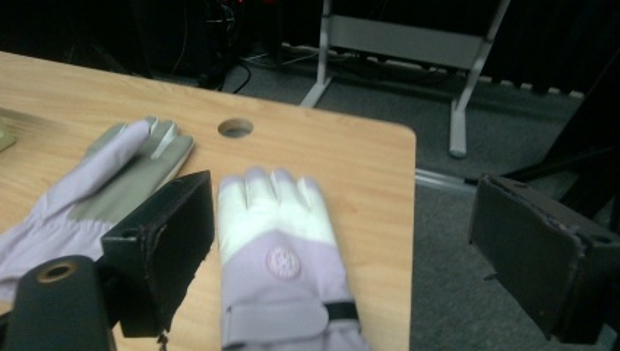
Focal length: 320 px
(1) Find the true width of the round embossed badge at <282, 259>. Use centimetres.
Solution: 2.6
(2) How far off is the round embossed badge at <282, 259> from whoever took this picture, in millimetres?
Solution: 253
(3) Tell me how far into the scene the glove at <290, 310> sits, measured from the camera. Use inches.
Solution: 8.8
